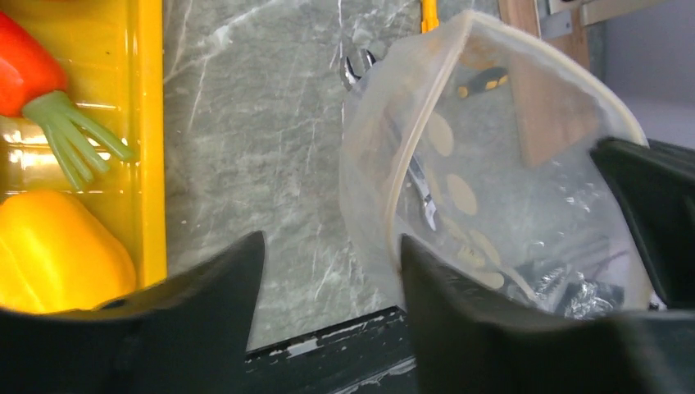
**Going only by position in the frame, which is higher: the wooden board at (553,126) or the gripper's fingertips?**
the wooden board at (553,126)

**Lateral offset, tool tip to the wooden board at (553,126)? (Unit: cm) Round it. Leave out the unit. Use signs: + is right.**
+10

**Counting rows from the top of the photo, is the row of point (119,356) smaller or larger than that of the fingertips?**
larger

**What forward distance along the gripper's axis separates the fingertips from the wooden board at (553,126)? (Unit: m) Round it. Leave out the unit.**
0.05

